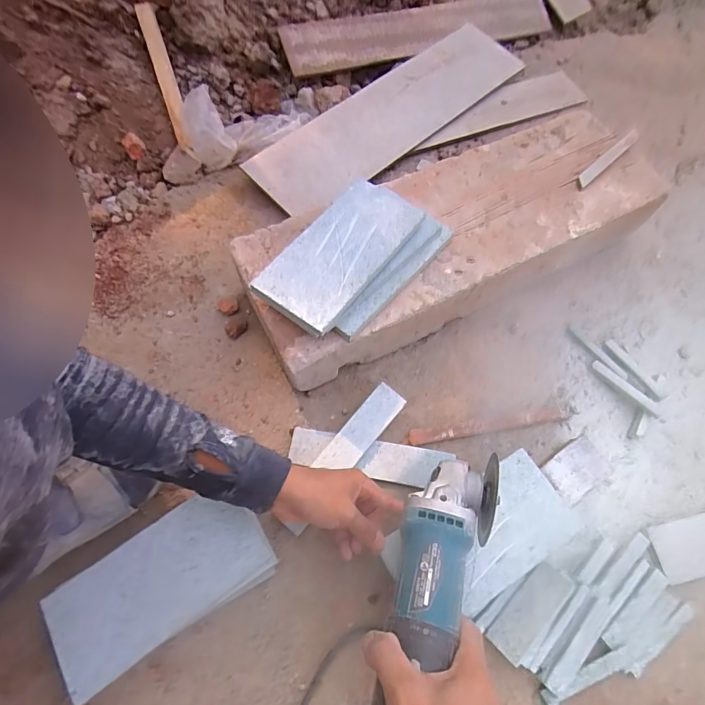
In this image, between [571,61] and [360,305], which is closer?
[360,305]

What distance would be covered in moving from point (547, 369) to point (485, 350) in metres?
0.090

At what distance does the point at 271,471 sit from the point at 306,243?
0.820ft

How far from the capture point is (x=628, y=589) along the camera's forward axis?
0.437m

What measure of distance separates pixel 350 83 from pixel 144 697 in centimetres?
98.0

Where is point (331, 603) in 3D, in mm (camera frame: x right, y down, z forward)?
(-23, 270, 433)

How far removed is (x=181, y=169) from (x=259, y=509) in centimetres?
59.3

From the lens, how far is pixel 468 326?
1.916 ft

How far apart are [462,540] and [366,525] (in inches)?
3.79

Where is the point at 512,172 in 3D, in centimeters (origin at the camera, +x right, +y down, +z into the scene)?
(23.1, -26.1, 58.2)

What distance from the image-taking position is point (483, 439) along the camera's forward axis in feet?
1.692

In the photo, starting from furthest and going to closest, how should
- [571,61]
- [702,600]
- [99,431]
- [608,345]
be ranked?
[571,61]
[608,345]
[702,600]
[99,431]

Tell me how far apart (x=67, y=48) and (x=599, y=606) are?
3.459ft

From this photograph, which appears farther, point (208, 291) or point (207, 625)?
point (208, 291)

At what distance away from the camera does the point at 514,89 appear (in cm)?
79.6

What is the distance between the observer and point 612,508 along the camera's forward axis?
1.596 feet

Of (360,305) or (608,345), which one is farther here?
(608,345)

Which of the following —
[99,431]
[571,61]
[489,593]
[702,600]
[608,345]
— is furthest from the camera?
[571,61]

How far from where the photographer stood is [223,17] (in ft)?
2.404

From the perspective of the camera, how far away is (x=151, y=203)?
67.5 centimetres

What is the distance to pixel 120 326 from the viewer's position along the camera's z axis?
1.869 feet

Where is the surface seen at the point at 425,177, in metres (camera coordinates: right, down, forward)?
(0.104, -0.250, 0.572)

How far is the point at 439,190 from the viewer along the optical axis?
55.7cm
